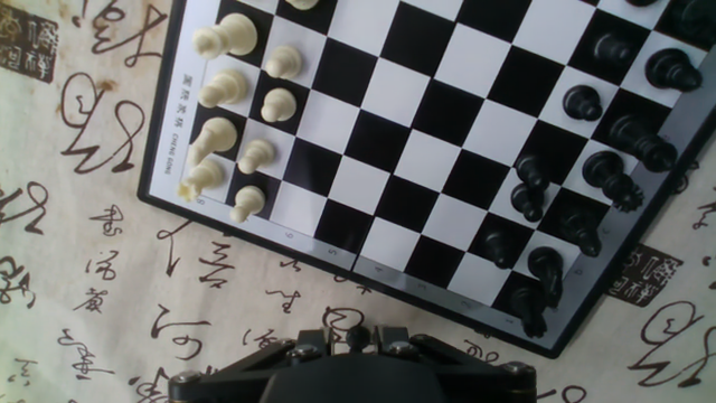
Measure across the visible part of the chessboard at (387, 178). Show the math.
Actual size ≈ 23.7 cm
Edges: (141, 178), (678, 178)
Size in pixels = 678 - 141 = 537 px
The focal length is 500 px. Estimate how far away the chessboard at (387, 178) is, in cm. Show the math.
Distance from the camera = focal length * actual size / size in pixels = 500 * 23.7 / 537 = 22.1 cm
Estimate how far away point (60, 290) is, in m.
0.290
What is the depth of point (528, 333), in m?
0.218
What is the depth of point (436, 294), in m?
0.244
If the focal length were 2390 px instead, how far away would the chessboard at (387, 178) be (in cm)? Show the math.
Distance from the camera = focal length * actual size / size in pixels = 2390 * 23.7 / 537 = 105.5 cm
